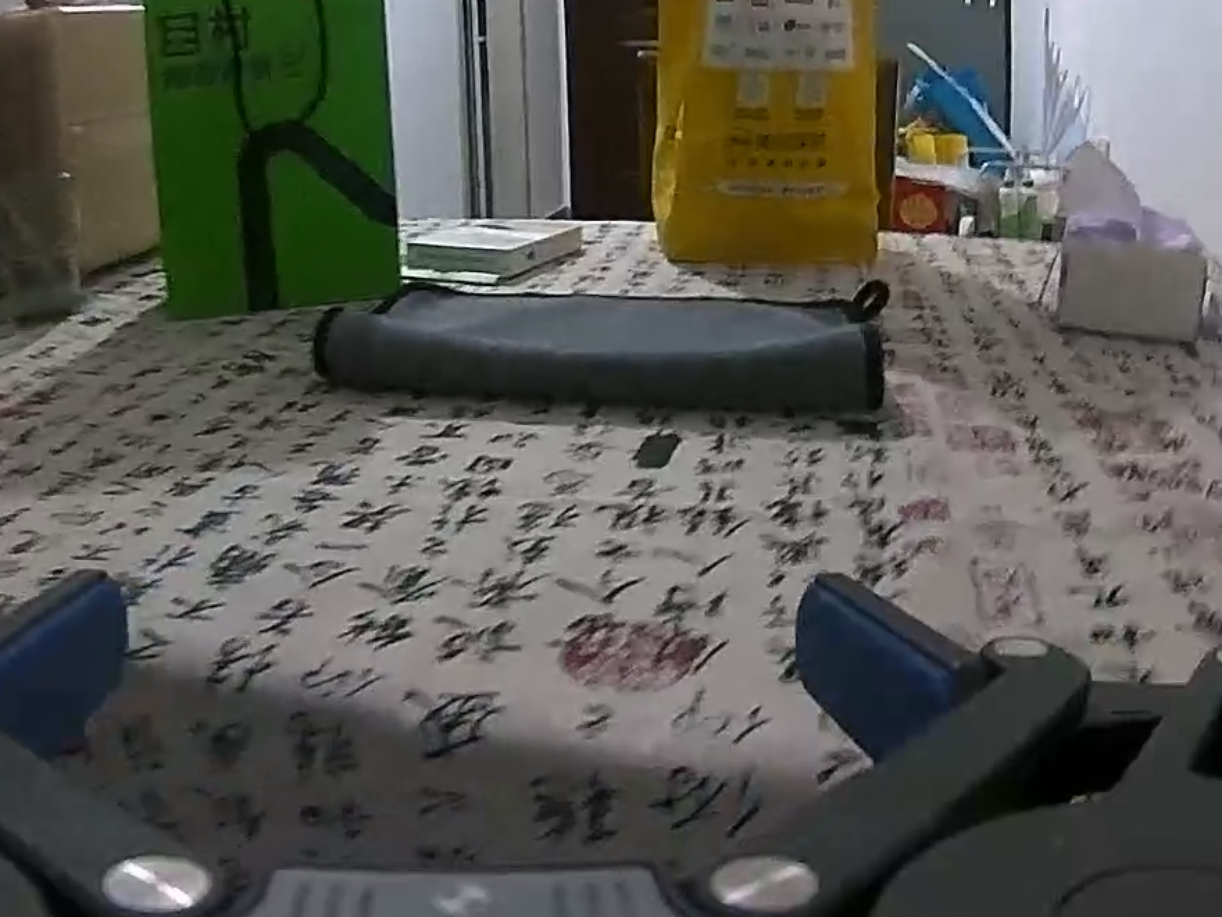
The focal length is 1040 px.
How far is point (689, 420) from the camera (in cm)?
48.3
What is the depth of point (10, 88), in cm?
76.3
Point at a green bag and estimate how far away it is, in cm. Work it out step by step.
Location: (265, 28)
Edge pixels: (153, 128), (391, 112)
Apparent size = √((391 − 153)² + (128 − 112)²) = 239 px
Real size ≈ 16.8 cm
Distance from the camera = focal length × real size ÷ apparent size = 1040 × 16.8 ÷ 239 = 73.1 cm
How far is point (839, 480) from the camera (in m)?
0.408
